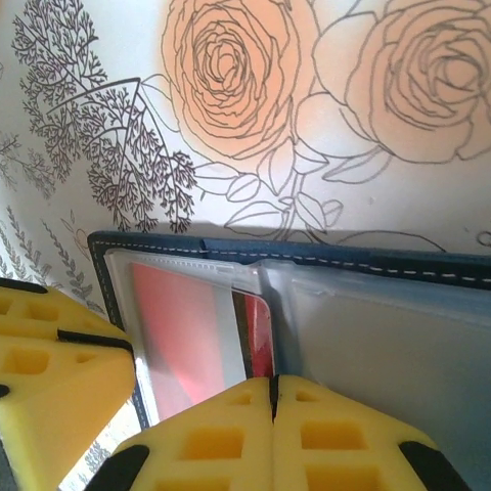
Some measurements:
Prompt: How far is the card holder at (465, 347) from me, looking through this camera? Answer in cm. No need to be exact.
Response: 7 cm.

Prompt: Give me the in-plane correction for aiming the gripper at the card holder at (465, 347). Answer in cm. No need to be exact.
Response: Right by 3 cm, up by 3 cm.

